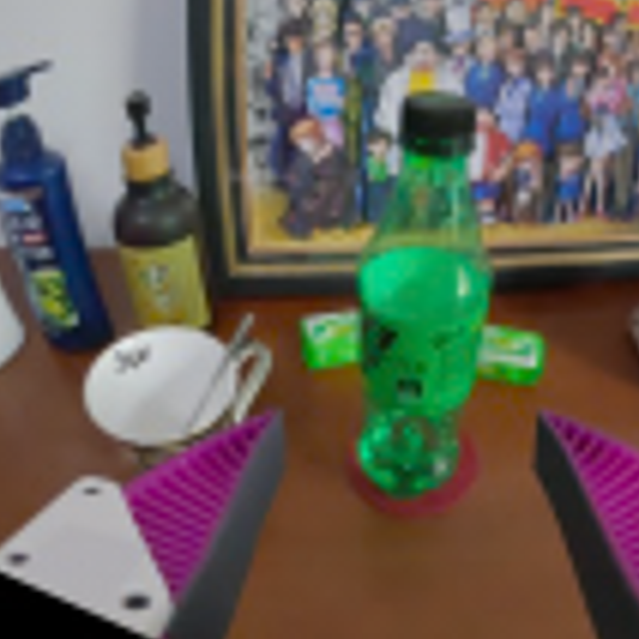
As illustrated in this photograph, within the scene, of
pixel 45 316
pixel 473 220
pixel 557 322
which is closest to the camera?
pixel 473 220

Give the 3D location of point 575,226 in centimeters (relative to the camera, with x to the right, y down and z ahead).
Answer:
(25.3, -8.7, 47.4)

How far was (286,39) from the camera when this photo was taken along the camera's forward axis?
39.8 centimetres

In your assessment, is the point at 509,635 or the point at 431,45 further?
the point at 431,45

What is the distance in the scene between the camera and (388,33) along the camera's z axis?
0.391 m

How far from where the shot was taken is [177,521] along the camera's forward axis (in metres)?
0.107

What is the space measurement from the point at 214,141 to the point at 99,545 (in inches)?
15.26

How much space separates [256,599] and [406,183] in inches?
9.91

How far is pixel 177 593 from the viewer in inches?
3.28

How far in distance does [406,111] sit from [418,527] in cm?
25.3

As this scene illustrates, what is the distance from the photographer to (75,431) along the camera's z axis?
15.05 inches

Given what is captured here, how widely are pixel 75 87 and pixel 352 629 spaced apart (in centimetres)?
53.1

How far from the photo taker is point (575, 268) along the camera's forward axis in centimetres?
47.7

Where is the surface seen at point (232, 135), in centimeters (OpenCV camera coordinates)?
(-7.9, -15.4, 43.1)

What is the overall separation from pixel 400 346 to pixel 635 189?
379mm

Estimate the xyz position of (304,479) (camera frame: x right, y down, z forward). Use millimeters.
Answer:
(-13, 111, 354)

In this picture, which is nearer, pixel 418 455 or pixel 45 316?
pixel 418 455

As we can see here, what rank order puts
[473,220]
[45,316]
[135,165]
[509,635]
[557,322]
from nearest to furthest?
1. [473,220]
2. [509,635]
3. [135,165]
4. [45,316]
5. [557,322]

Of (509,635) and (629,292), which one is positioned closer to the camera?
(509,635)

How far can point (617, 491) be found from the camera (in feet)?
0.338

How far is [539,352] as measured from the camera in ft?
1.321

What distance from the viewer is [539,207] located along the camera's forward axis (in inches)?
18.23
